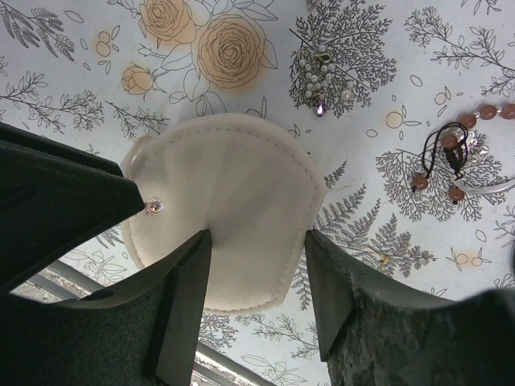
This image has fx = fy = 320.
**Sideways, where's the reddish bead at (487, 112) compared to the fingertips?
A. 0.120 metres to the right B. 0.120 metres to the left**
A

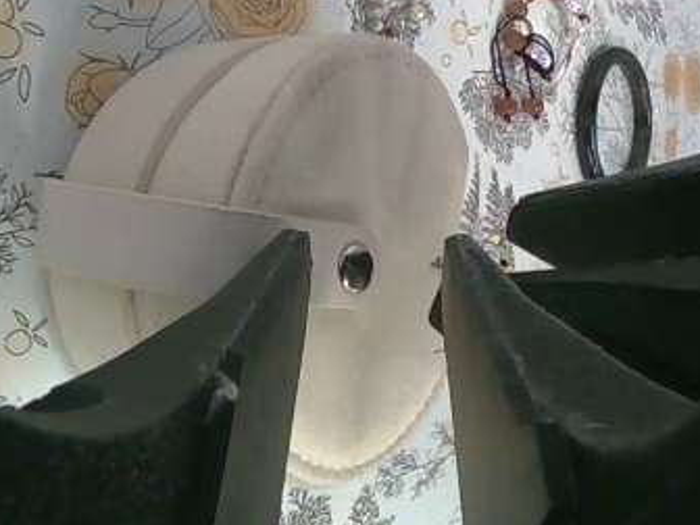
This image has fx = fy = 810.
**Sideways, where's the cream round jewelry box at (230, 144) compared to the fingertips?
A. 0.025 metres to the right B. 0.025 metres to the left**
B

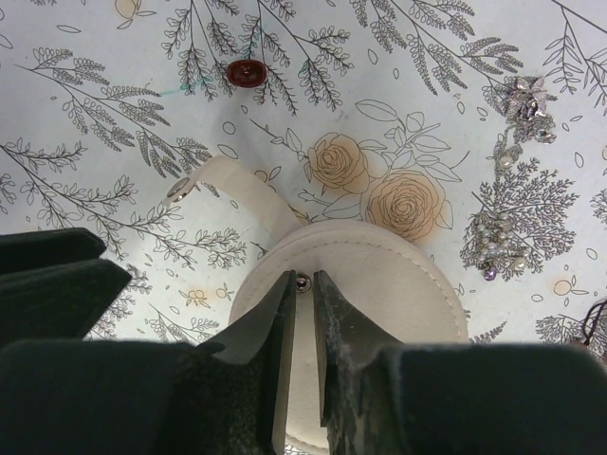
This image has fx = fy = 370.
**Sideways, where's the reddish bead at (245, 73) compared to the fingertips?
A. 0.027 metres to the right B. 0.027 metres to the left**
B

